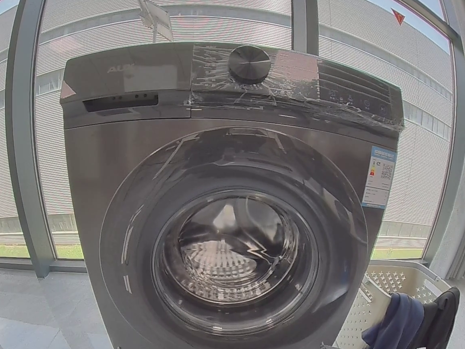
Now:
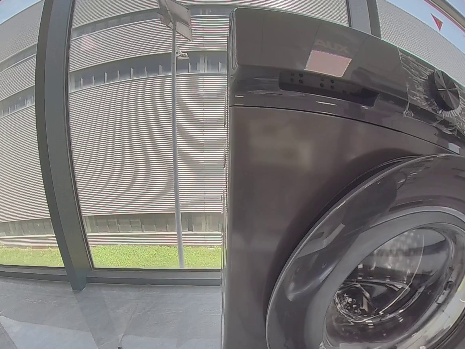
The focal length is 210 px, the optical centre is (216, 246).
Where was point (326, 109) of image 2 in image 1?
[122, 117]
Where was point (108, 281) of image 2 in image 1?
[67, 270]
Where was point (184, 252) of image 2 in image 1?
hidden
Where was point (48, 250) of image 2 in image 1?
[19, 242]
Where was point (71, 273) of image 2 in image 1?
[36, 263]
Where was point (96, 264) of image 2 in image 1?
[59, 255]
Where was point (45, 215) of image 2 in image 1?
[16, 210]
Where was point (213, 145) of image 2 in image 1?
hidden
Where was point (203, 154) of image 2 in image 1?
hidden
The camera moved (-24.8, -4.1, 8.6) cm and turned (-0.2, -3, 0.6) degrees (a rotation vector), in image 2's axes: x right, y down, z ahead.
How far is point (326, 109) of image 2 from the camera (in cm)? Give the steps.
Same point in image 1: (122, 117)
Lens distortion: too large to triangulate
Depth by eye ≈ 18.4 cm
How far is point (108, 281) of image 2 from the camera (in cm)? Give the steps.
Same point in image 1: (67, 270)
Lens distortion: too large to triangulate
Depth by eye ≈ 109.7 cm
